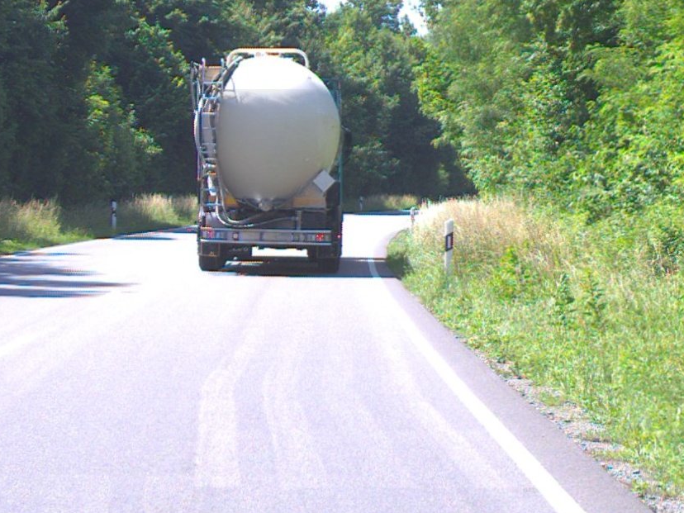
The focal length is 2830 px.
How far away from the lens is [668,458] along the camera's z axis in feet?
52.9

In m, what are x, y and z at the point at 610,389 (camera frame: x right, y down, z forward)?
(2.00, 0.98, 21.09)

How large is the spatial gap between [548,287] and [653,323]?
7.92 metres

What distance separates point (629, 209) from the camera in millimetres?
52363

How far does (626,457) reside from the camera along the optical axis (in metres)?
16.6

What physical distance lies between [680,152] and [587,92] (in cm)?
1768

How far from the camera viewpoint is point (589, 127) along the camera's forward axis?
63.7 metres

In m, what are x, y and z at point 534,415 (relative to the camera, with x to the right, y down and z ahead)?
(1.28, 1.05, 18.87)

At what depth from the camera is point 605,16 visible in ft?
172

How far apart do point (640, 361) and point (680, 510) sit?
9342 millimetres

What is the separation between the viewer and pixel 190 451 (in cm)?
1615

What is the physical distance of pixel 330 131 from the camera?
156 feet

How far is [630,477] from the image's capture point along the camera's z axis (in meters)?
15.5

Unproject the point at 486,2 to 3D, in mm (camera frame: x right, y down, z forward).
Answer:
(3961, -6872, 77308)

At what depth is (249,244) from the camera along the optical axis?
165ft

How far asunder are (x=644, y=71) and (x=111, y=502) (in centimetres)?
4136
